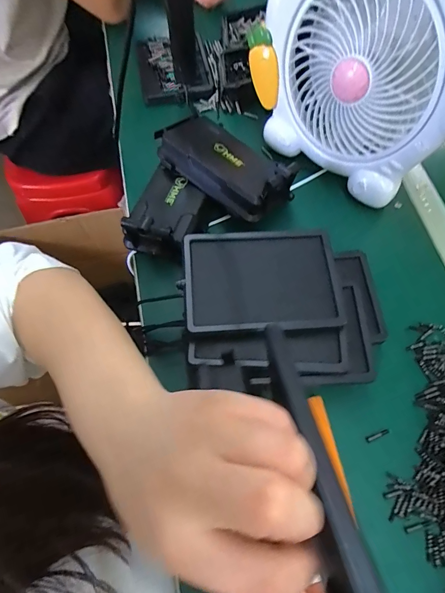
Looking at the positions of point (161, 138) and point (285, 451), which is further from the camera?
point (161, 138)

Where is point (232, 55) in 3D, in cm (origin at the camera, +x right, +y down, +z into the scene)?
(1.8, -37.5, 57.4)

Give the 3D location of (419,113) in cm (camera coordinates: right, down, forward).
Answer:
(20.9, -19.1, 37.1)

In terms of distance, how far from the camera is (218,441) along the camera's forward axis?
135 mm

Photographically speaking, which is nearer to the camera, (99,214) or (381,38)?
(381,38)

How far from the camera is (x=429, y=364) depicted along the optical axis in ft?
1.252

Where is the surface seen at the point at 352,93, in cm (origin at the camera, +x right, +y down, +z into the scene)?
(14.6, -22.4, 39.7)

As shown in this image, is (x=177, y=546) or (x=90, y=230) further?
(x=90, y=230)

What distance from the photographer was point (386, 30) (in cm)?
34.6

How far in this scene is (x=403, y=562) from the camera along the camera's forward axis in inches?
11.89

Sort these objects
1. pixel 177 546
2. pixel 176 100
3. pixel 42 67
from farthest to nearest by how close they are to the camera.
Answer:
1. pixel 42 67
2. pixel 176 100
3. pixel 177 546

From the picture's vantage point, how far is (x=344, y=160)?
1.542ft

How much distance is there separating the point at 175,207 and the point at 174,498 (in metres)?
0.385

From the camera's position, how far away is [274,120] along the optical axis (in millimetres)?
489

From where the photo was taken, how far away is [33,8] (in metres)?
0.659

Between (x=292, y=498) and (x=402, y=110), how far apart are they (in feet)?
1.363

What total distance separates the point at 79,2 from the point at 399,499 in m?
0.973

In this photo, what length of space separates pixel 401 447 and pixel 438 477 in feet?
0.136

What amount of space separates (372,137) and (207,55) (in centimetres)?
37.0

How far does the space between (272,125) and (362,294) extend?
27.1 centimetres

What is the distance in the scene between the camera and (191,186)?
0.473 m

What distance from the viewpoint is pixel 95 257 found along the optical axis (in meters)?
1.117

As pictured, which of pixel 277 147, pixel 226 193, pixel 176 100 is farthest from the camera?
pixel 176 100
